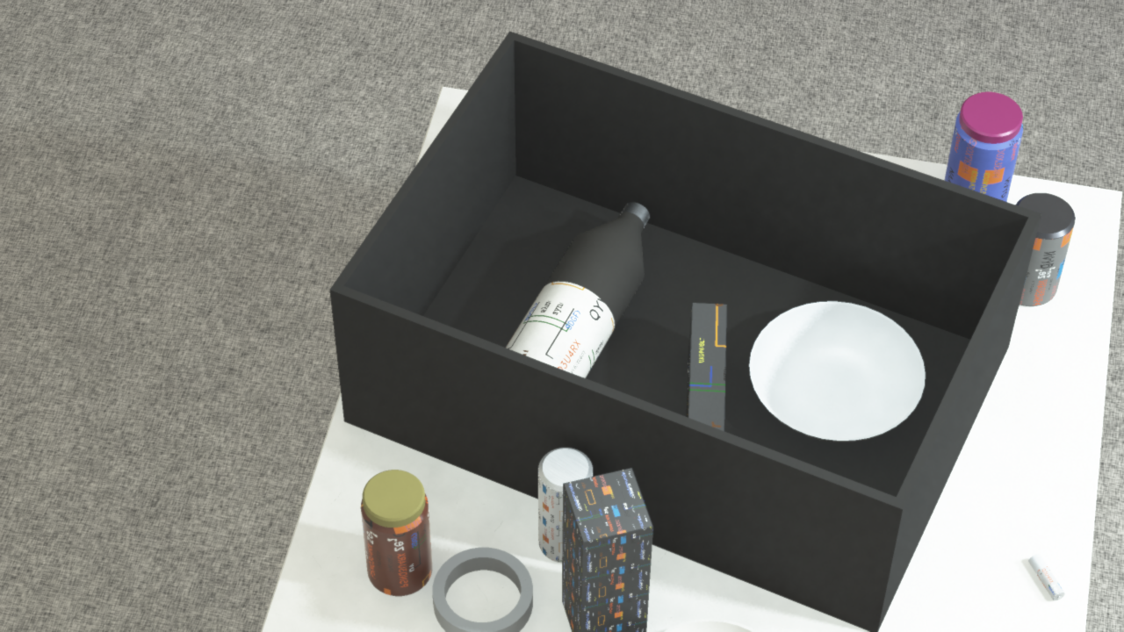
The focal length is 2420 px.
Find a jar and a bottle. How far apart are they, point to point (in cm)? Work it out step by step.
Jar: at (985, 144), depth ≈ 262.0 cm
Bottle: at (586, 295), depth ≈ 254.4 cm
Gap in the image plane ≈ 46.4 cm
Depth gap = 262.0 - 254.4 = 7.6 cm
Straight-line distance = √(gap in the image plane² + depth gap²) = √(46.4² + 7.6²) = 47.0 cm
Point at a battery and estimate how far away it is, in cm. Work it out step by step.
Location: (1047, 577)
Opposite edges: (1032, 555), (1060, 598)
Size in pixels = √((1060 - 1032)² + (598 - 555)²) = 51 px
True size ≈ 5.2 cm
Distance = focal length × true size / size in pixels = 2420 × 5.2 / 51 = 246.7 cm
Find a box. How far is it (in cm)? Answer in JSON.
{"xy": [606, 554], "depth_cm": 223.5}
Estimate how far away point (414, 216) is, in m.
2.50
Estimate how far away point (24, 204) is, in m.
3.62
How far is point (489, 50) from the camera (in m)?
3.83
